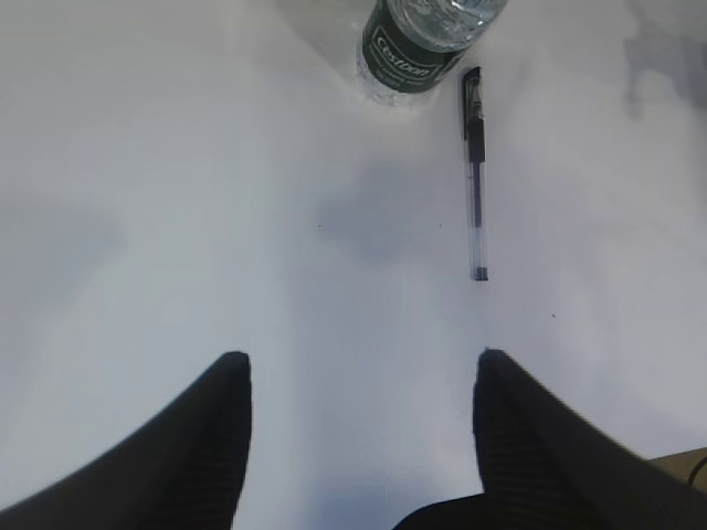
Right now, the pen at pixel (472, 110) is 11.9 in from the gripper tips.
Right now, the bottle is 8.9 in from the gripper tips.
